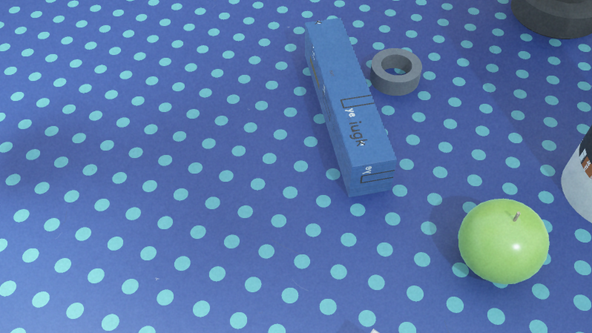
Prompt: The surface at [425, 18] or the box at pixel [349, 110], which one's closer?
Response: box at pixel [349, 110]

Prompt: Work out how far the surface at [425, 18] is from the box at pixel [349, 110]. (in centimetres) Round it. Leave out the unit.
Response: 22

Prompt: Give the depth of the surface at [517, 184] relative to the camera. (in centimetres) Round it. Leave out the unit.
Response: 48

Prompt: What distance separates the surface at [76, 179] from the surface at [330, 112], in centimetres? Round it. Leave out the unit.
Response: 24

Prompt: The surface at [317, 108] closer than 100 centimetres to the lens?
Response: Yes.

